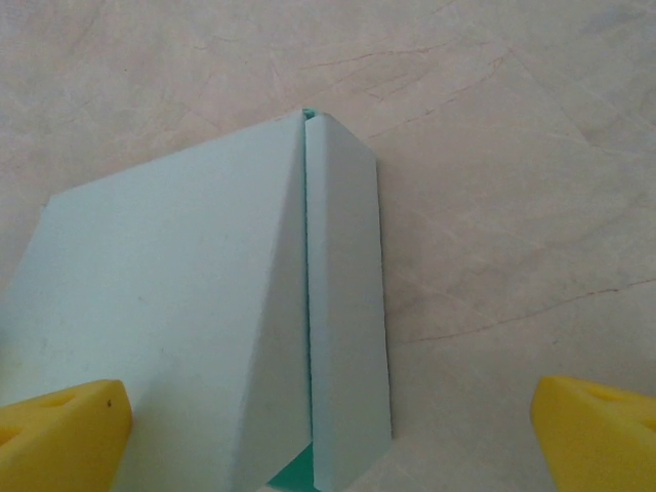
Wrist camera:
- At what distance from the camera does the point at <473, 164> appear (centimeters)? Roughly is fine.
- 13 cm
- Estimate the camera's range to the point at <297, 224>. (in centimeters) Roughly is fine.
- 11 cm
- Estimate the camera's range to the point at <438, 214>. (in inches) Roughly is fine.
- 5 in
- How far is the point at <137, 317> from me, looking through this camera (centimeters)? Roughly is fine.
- 11 cm
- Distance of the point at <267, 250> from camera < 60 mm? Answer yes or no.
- no
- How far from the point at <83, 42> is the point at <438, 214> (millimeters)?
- 273 mm
